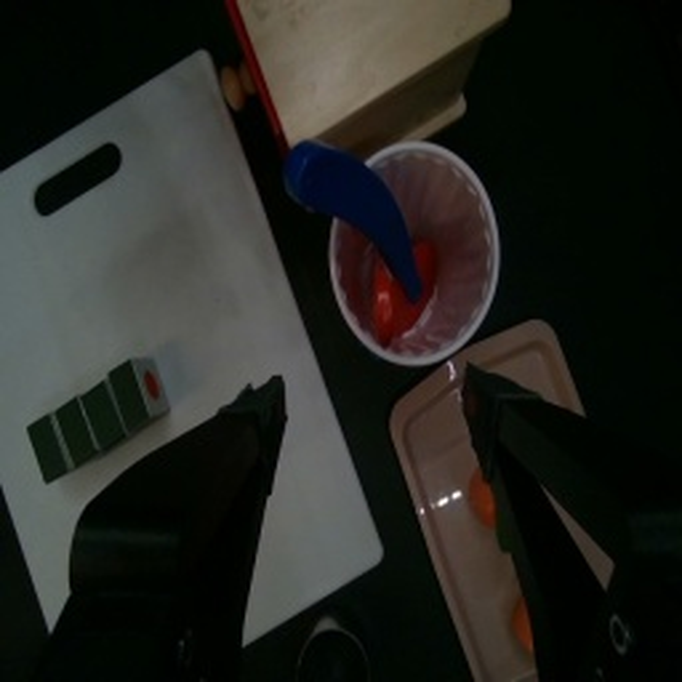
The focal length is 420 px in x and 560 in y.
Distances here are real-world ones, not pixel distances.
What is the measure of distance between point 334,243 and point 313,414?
141mm

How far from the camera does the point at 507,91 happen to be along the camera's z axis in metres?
0.367

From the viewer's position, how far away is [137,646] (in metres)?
0.067

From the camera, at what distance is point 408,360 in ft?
0.764

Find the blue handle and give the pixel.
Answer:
(342, 182)

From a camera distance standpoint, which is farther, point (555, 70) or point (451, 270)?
point (555, 70)

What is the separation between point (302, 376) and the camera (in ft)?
1.164

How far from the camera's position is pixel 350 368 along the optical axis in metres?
0.355

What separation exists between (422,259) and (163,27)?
287mm

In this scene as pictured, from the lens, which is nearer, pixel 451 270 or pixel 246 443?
pixel 246 443

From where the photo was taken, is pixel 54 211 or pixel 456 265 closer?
pixel 456 265

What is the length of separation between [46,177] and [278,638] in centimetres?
36.4

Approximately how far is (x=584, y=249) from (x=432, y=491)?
0.667 ft

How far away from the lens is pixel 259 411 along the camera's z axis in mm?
117

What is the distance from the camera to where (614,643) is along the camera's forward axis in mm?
73

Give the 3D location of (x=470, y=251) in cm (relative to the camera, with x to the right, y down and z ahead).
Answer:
(8.4, -4.4, 26.9)

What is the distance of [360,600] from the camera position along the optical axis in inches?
13.50

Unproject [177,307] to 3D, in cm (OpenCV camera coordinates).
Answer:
(-14.1, -2.3, 36.1)
